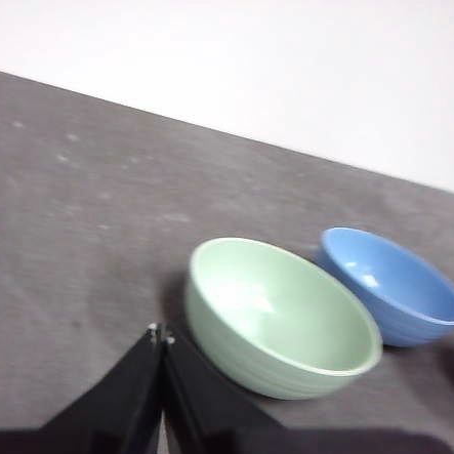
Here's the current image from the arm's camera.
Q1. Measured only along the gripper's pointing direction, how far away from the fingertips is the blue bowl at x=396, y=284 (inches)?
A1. 12.5

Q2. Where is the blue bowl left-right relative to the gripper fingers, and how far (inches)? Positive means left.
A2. -9.4

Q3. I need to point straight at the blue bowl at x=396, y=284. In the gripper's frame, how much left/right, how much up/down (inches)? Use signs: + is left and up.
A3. (-9.4, -5.2)

